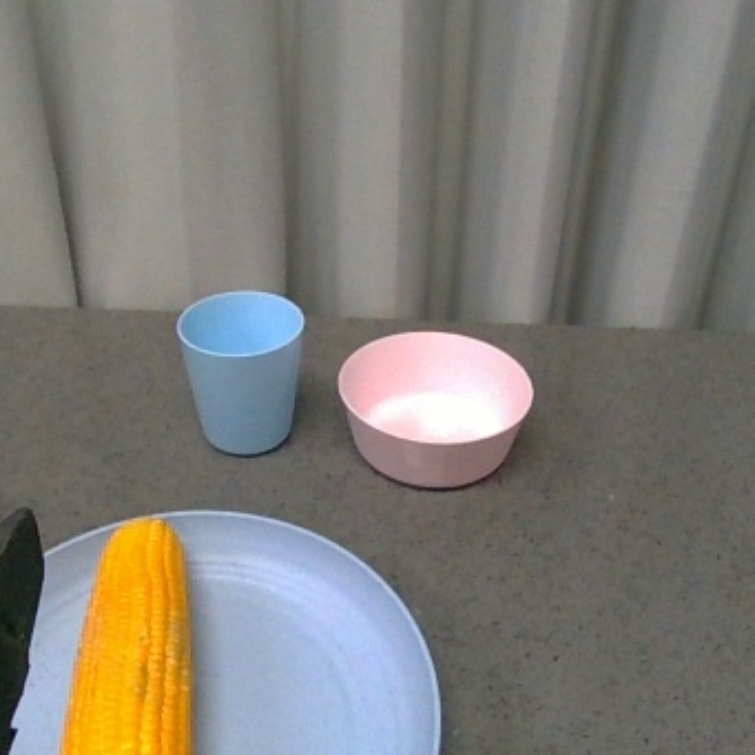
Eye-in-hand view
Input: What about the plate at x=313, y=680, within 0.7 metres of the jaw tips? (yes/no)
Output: yes
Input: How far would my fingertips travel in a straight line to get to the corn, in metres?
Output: 0.298 metres
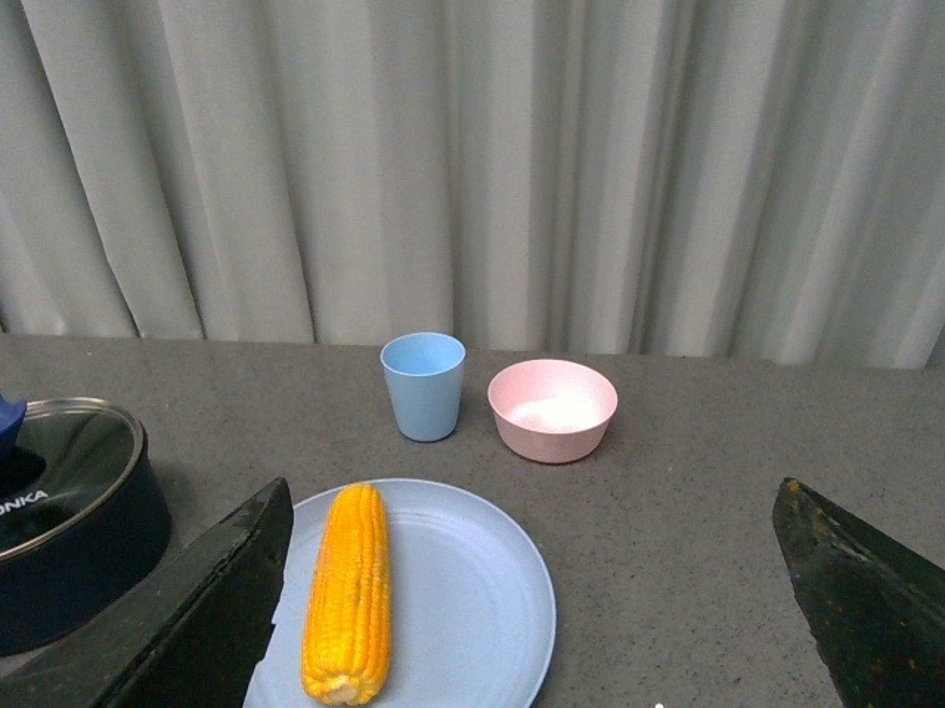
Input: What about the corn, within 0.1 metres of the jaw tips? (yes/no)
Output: no
